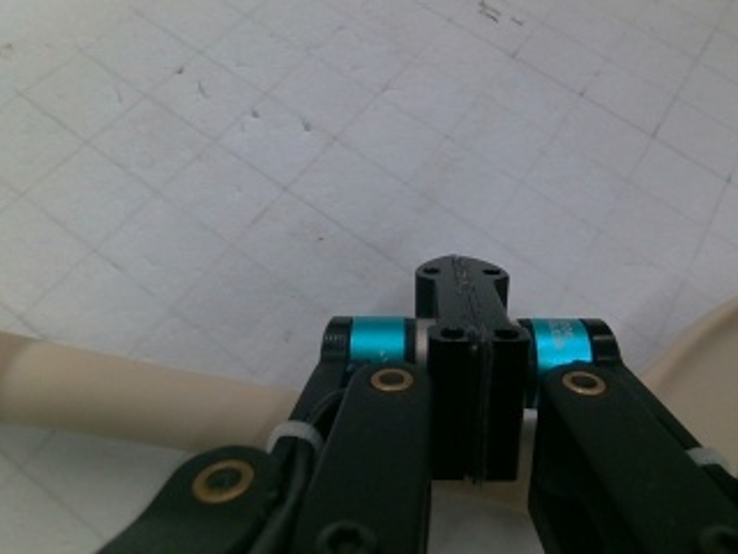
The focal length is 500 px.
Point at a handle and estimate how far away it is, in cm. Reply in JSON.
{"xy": [93, 386], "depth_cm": 9.6}
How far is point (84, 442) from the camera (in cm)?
9.7
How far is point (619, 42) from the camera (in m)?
0.16
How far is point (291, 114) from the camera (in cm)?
13.4
